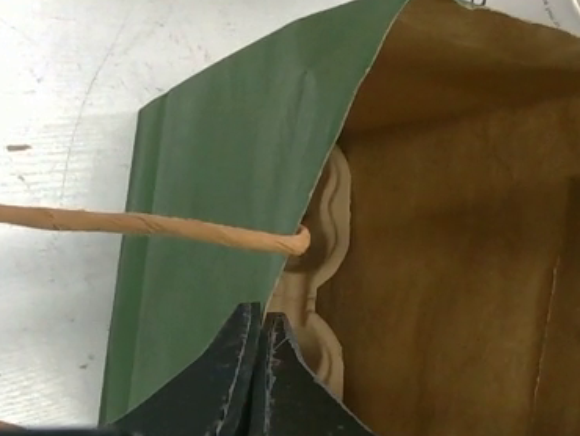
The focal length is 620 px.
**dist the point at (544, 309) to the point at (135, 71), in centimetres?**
About 26.9 centimetres

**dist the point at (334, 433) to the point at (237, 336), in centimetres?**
About 4.5 centimetres

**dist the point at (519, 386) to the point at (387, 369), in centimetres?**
About 7.6 centimetres

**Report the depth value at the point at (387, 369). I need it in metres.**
About 0.300 metres

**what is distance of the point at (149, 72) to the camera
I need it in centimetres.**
About 38.1 centimetres

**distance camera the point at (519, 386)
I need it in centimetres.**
About 23.7 centimetres

